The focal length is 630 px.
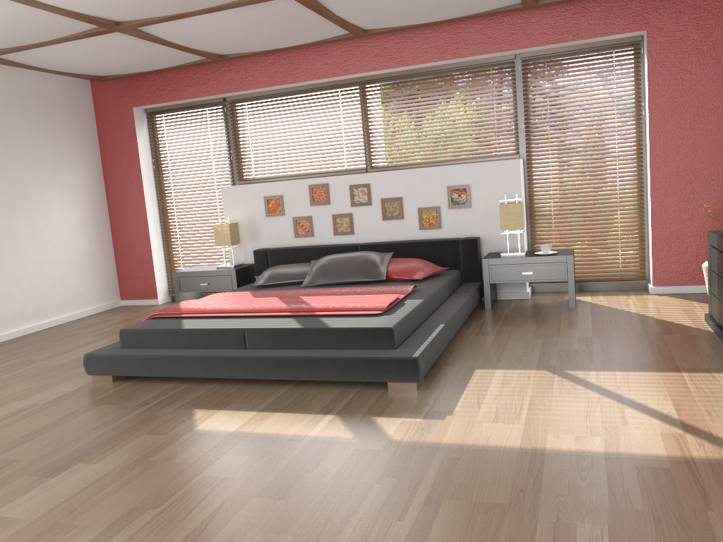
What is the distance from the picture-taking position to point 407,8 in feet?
14.7

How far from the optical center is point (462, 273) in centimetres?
538

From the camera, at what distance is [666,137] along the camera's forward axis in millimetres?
4972

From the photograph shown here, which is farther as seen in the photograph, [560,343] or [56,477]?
[560,343]

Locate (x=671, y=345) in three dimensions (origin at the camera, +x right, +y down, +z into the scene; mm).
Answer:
(1832, 440, 3696)

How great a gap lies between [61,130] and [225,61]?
1.80 metres

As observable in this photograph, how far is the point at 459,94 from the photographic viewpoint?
5.62 metres

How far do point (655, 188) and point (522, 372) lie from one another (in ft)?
8.28

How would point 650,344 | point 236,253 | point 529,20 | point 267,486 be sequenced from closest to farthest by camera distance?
point 267,486, point 650,344, point 529,20, point 236,253

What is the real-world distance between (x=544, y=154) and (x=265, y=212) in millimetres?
2661

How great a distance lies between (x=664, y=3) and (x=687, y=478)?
4.05 metres

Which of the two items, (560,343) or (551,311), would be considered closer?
(560,343)

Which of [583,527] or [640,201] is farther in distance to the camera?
[640,201]

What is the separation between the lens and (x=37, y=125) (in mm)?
5985

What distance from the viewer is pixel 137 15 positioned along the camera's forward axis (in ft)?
13.9

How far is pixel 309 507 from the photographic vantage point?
2174mm

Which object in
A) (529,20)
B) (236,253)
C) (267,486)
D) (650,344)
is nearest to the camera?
(267,486)

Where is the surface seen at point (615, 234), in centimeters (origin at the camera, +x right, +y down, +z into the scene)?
(218, -31, 537)

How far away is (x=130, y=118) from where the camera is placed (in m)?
6.57

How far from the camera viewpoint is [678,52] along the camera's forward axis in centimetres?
485

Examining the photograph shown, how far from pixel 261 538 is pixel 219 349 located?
1.89 metres

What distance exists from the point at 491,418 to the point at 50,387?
109 inches

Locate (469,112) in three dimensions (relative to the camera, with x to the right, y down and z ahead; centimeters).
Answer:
(97, -142, 563)
